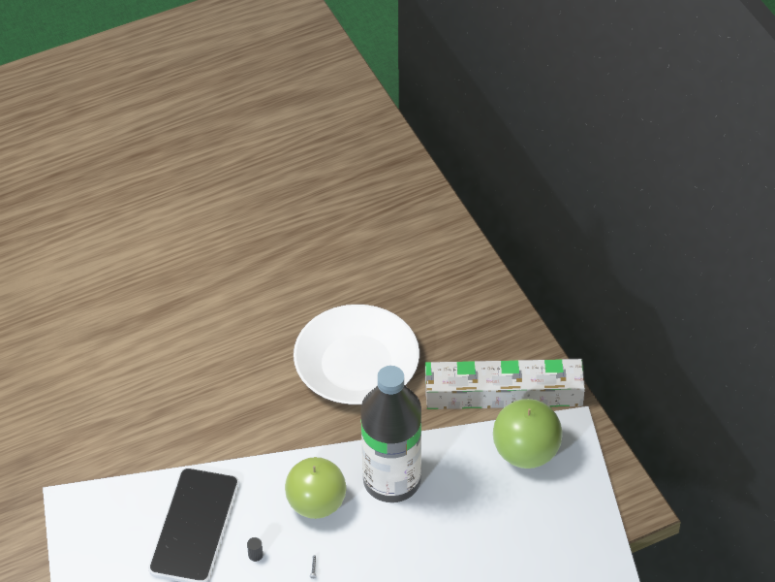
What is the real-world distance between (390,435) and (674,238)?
1.545ft

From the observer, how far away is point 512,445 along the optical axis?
2.411 metres

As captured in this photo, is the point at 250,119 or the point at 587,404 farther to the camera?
the point at 250,119

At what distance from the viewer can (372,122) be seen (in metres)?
2.821

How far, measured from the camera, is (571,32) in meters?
2.621

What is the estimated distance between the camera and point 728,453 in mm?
2632

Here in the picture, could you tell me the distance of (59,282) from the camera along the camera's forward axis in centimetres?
264.8

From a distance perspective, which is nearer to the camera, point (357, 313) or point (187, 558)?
point (187, 558)

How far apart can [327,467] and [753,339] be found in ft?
1.707

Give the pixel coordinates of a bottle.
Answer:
(391, 437)

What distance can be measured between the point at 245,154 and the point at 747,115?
78.0 cm

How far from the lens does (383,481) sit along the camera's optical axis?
239.9 centimetres

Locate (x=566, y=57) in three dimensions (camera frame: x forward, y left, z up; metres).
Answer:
(2.664, -0.228, 0.297)

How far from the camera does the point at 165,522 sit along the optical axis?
2.406 metres

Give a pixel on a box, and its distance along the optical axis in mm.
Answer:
(503,383), 2495 mm

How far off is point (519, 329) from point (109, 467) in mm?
533

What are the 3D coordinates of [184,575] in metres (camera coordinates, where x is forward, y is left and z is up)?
(2.361, 0.229, -0.321)

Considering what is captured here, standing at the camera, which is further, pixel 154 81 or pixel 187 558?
pixel 154 81

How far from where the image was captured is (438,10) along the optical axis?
9.955 feet
